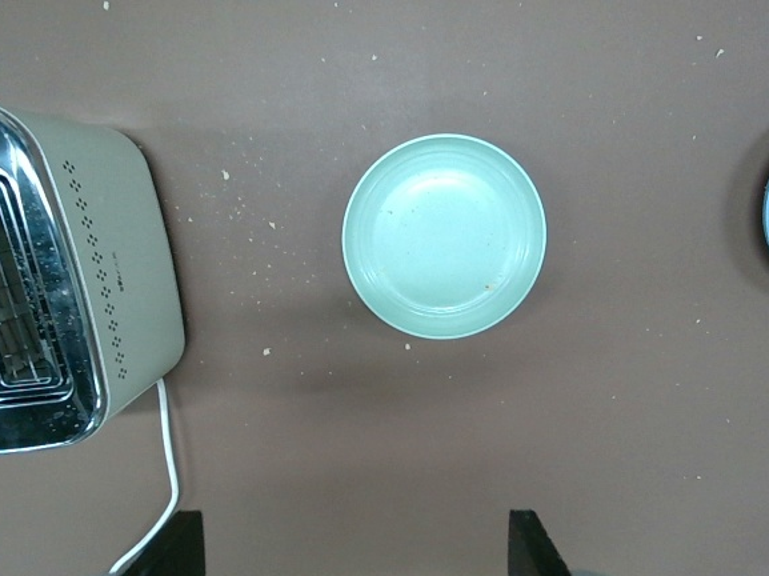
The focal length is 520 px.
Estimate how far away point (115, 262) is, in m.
0.409
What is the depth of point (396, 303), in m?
0.534
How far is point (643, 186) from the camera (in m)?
0.513
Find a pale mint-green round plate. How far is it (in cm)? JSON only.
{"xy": [444, 232], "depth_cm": 52.0}
